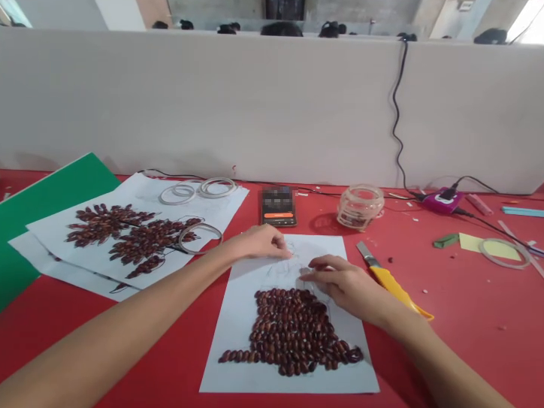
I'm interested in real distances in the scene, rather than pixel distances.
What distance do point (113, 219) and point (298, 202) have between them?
41.3 cm

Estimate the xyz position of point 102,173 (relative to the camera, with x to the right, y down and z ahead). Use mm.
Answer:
(-388, -93, 574)

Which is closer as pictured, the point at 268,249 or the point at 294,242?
the point at 268,249

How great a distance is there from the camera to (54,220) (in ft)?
1.54

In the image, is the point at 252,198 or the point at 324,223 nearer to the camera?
the point at 324,223

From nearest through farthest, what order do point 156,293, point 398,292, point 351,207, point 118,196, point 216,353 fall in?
point 156,293 < point 216,353 < point 398,292 < point 351,207 < point 118,196

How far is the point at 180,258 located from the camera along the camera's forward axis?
1.482 ft

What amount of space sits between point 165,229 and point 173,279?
0.829ft

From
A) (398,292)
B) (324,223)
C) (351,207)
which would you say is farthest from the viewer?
(324,223)

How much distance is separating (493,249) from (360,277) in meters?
0.34

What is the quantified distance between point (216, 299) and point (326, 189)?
41.3cm

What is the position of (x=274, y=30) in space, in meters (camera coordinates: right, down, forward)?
(0.011, -0.794, 0.787)

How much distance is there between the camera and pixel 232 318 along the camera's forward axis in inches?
14.25

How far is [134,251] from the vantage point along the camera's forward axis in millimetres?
467

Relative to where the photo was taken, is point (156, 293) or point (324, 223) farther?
point (324, 223)

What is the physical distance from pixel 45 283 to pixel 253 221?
370mm

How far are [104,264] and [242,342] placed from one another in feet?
0.98

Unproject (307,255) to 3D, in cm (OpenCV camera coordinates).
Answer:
(7.0, 13.1, 45.2)

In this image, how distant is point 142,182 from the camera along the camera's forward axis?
65.6 cm

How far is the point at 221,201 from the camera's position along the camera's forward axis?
59.2 cm

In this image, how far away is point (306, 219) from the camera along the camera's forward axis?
1.738 feet

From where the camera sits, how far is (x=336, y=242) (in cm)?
47.4

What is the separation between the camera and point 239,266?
440mm
